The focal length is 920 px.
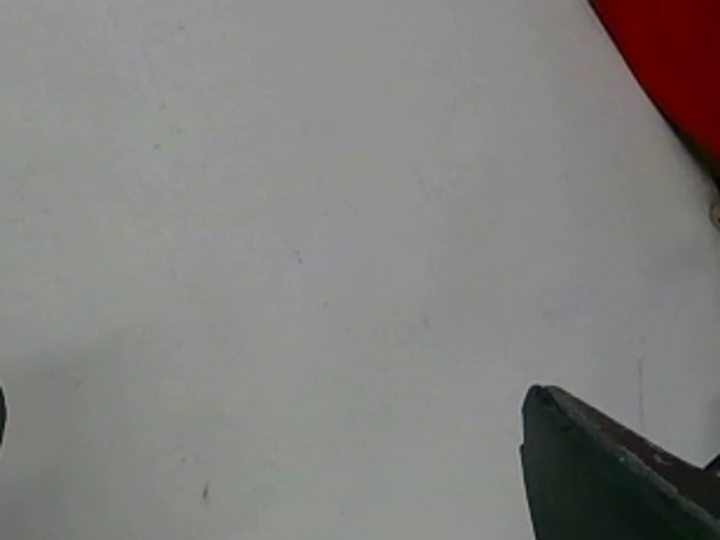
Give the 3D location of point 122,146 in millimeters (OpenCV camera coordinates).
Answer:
(-85, -44, 323)

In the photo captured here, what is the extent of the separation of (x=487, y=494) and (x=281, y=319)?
5.00 inches

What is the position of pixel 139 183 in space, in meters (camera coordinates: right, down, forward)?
(-0.079, -0.031, 0.322)

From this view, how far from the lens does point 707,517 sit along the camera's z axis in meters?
0.091

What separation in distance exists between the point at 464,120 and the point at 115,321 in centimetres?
25.7

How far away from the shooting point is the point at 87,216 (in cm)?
30.2

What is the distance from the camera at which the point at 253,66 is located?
15.22 inches

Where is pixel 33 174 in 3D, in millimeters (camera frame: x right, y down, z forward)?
(-107, -31, 292)

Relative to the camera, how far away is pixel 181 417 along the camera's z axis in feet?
0.987

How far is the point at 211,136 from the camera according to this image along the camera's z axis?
356 mm

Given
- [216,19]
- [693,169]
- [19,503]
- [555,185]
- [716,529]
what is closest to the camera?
[716,529]

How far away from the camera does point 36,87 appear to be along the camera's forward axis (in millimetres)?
305

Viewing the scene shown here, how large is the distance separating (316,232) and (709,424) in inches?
12.67

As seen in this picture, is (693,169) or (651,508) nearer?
(651,508)

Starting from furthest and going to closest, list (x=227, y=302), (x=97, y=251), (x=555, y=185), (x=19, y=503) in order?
(x=555, y=185)
(x=227, y=302)
(x=97, y=251)
(x=19, y=503)

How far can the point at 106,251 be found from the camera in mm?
302

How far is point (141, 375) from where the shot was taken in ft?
0.971

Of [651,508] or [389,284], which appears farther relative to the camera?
[389,284]

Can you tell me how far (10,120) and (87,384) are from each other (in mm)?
91

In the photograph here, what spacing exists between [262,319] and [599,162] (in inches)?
12.64

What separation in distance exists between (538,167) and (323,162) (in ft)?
0.580

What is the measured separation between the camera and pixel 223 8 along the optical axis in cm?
38.6

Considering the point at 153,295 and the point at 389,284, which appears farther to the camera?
the point at 389,284
